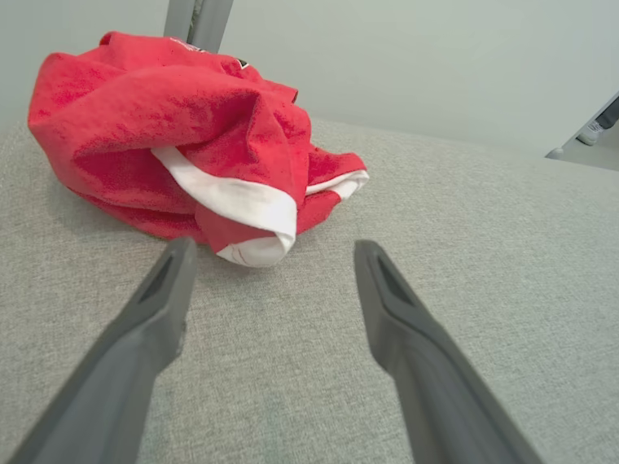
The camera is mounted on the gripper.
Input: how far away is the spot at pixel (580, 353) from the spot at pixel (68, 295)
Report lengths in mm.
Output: Roughly 295 mm
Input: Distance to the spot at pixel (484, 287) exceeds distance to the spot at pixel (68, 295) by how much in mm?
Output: Roughly 101 mm
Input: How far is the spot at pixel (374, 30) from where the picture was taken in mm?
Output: Roughly 613 mm
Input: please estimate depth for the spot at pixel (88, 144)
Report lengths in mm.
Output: Roughly 146 mm
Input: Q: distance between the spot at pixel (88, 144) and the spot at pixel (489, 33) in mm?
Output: Roughly 747 mm
